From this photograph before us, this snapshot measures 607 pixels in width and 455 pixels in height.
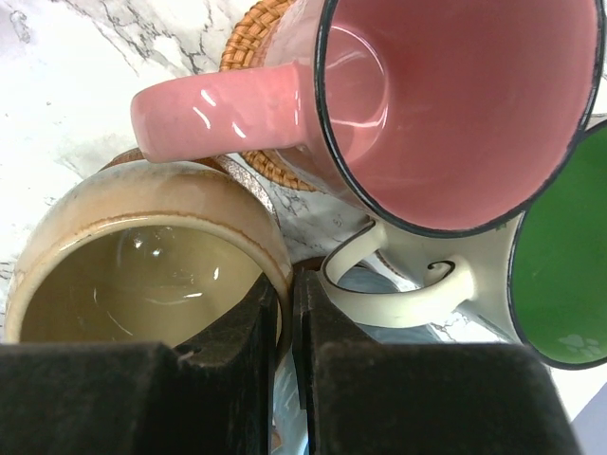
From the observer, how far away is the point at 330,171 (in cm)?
9.5

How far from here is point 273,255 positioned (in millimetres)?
121

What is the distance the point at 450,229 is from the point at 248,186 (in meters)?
0.12

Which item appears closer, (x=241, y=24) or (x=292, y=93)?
(x=292, y=93)

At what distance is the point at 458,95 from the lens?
14.1 cm

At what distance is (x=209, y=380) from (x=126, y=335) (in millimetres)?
136

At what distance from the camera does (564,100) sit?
0.11m

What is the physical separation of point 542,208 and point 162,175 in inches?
8.07

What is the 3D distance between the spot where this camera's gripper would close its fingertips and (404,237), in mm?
70

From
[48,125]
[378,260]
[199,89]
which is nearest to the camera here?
[199,89]

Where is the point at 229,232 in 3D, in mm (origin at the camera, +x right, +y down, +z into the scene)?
(-22, 1, 110)

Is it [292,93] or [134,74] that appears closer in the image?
[292,93]

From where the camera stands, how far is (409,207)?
0.12 meters

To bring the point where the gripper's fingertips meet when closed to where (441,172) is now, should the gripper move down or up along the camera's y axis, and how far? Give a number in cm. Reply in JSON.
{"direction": "up", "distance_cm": 3.9}

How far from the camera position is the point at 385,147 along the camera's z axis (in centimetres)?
19.9

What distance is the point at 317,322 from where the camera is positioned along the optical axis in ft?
0.29

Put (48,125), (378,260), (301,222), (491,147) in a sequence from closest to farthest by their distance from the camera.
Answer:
(491,147) → (48,125) → (301,222) → (378,260)

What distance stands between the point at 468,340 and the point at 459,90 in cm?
22.1

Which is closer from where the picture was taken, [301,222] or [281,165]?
[281,165]

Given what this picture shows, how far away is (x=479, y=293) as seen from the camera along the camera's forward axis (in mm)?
145

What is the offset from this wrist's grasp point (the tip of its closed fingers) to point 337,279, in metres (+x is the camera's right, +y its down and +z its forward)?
(0.023, 0.007, 0.037)

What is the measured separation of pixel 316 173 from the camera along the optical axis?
4.31 inches

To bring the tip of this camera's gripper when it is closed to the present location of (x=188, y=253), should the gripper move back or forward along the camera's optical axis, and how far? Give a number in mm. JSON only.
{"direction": "forward", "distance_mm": 21}

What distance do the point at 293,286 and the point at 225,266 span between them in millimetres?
57

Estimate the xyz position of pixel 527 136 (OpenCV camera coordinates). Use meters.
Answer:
(0.071, -0.030, 0.118)

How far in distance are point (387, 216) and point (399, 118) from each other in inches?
4.46

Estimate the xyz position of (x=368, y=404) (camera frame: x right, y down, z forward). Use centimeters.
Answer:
(0.5, 1.5, 3.1)
